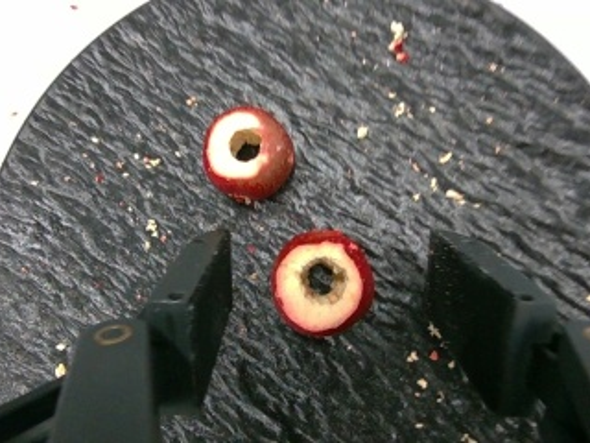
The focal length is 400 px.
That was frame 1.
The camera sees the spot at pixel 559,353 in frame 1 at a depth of 61 mm.
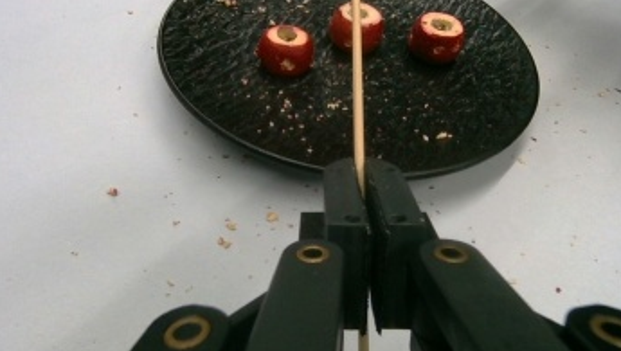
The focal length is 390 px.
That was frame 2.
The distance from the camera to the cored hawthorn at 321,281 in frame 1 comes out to 118 mm.
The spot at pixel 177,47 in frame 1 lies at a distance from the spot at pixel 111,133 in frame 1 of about 39 mm.
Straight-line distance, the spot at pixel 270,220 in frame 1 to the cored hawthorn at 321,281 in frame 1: 31 mm.
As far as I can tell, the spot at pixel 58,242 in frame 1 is 139 mm from the camera.
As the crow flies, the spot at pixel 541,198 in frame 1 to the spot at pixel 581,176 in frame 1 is 12 mm.
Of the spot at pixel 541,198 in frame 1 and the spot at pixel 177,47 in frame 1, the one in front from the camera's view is the spot at pixel 541,198 in frame 1.
